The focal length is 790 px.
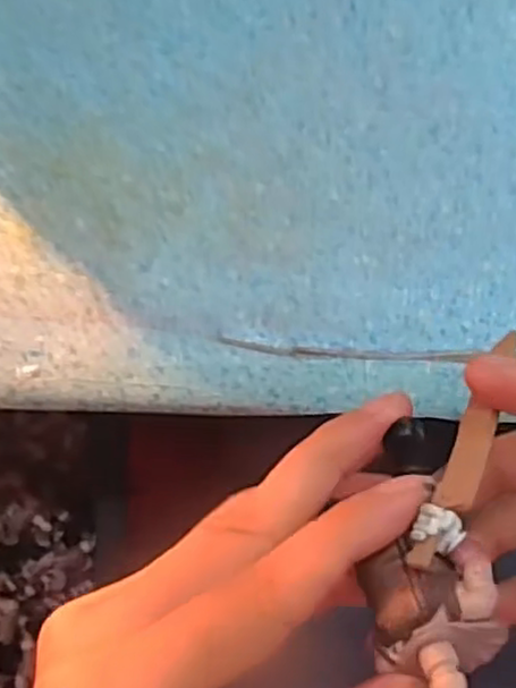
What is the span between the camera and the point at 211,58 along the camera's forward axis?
0.262 meters

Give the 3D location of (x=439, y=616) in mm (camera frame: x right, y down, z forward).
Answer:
(36, 55, 148)

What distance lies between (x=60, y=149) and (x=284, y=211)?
0.230ft

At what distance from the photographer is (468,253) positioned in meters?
0.251

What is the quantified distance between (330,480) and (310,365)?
81 mm

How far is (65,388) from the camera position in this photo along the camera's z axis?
25.5 cm

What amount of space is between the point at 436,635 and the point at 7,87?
20.7 centimetres

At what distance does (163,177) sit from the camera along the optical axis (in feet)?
0.852

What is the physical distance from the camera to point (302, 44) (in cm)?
26.1

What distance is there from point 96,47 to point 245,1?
0.048 m

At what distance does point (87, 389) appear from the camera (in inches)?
10.01

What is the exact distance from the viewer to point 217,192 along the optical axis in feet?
0.847

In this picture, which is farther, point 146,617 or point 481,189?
point 481,189

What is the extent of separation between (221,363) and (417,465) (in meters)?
0.090

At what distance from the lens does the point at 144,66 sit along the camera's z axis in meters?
0.264

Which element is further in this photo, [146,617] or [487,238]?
[487,238]

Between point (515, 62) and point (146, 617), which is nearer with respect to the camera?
point (146, 617)

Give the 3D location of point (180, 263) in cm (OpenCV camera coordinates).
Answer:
(-2.2, -2.4, 25.7)

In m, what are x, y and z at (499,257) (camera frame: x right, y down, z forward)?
(0.078, -0.027, 0.250)

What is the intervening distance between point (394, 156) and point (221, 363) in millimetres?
85

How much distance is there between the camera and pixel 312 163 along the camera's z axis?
25.7 centimetres
